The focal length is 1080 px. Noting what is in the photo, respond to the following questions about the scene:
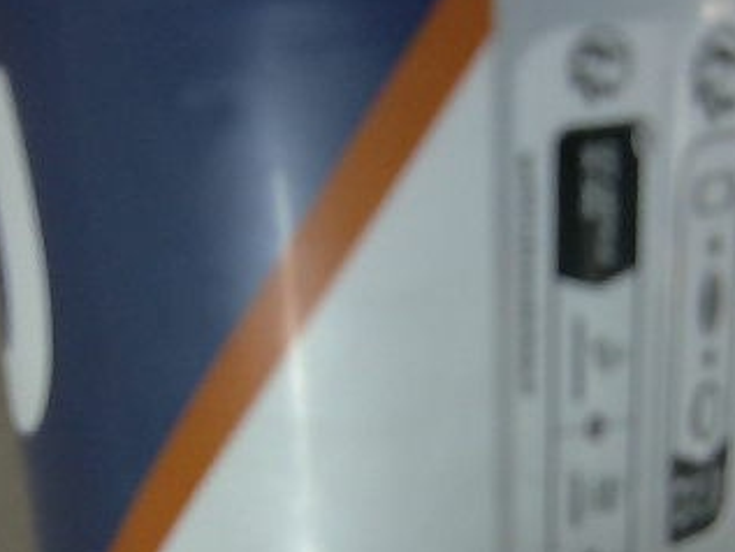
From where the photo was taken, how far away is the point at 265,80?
0.08 meters

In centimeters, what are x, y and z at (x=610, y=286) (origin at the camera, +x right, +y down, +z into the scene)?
(1.9, 0.1, 8.8)

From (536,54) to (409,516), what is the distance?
0.04 meters

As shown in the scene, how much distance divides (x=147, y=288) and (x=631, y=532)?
47 mm

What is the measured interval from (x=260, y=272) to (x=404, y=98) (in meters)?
0.02

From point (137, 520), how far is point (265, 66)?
39 mm

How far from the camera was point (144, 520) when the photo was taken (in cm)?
8.9

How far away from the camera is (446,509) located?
0.09m

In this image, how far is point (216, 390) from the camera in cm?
8.4

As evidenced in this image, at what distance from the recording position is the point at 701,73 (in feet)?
0.29

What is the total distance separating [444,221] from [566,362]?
16mm

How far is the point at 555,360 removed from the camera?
0.09 m

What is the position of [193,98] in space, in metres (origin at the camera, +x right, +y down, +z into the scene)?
(-0.013, -0.013, 0.080)

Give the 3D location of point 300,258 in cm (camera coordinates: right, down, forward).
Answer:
(-0.5, -0.1, 8.2)

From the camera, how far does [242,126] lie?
80mm

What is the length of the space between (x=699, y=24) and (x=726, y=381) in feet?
0.11

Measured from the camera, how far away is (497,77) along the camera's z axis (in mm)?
80

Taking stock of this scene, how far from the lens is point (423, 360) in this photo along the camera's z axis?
0.275 feet
